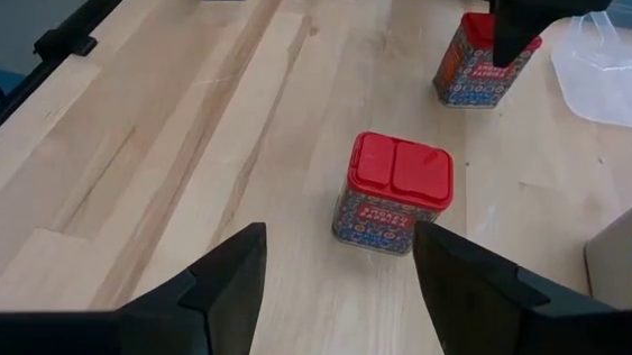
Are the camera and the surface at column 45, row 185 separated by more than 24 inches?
nope

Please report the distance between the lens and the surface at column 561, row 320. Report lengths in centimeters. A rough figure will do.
6 centimeters

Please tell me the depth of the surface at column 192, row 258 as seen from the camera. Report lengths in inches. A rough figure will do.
10 inches

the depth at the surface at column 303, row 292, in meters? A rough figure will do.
0.26 meters

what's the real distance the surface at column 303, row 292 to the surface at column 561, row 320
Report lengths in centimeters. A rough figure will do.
22 centimeters

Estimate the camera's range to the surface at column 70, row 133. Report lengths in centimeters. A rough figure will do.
32 centimeters

